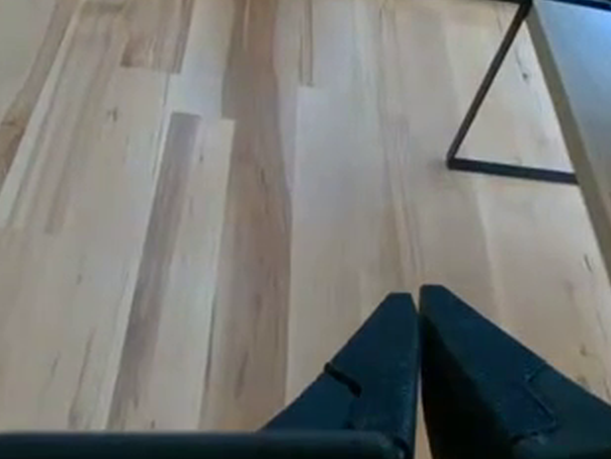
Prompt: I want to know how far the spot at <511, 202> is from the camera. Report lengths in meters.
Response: 0.466 m

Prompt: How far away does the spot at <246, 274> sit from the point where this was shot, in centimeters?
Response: 39.3 cm

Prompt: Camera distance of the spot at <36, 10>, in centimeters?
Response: 50.1 cm

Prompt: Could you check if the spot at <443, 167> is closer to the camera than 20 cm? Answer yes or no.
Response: no

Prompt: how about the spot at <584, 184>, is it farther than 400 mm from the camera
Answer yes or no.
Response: no

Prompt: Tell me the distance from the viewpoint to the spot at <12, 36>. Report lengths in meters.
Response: 0.479 m

